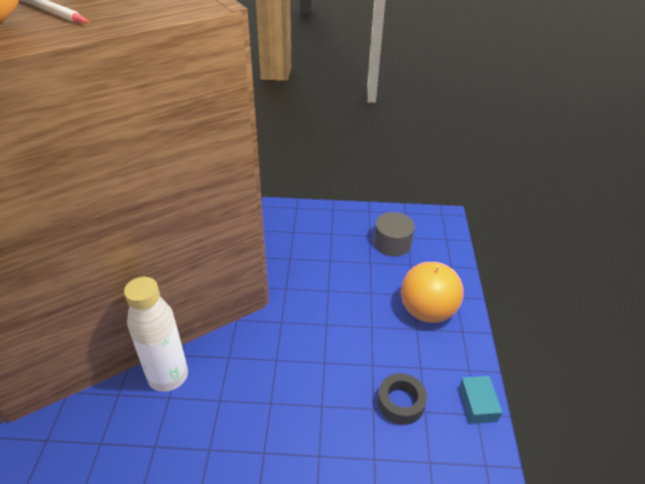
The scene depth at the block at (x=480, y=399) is 22.3 inches.
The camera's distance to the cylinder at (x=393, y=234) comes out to 28.6 inches.
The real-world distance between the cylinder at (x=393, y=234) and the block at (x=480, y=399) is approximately 9.8 inches.
